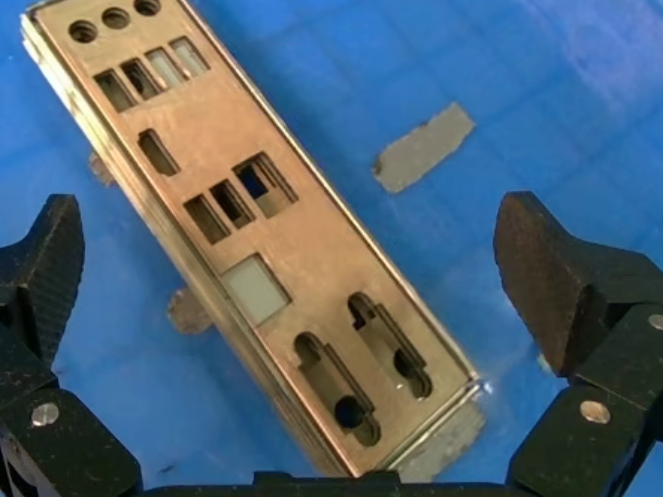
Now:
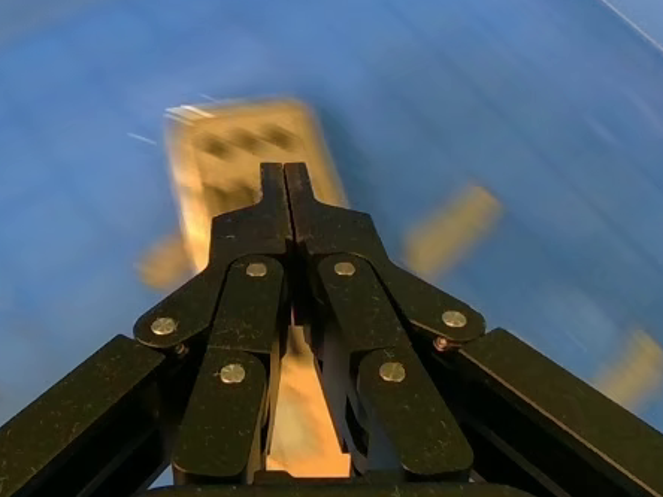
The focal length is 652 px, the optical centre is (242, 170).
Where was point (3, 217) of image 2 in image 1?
out of view
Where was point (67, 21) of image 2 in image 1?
out of view
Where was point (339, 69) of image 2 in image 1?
out of view
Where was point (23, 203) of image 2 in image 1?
out of view
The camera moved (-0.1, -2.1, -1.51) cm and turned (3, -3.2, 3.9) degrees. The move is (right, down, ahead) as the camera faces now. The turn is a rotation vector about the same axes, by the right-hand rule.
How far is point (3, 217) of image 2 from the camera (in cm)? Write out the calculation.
Match in image 1: out of view, so can't triangulate
Depth ≈ 20.1 cm
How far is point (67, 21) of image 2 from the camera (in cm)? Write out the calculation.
Match in image 1: out of view, so can't triangulate
Depth ≈ 24.2 cm
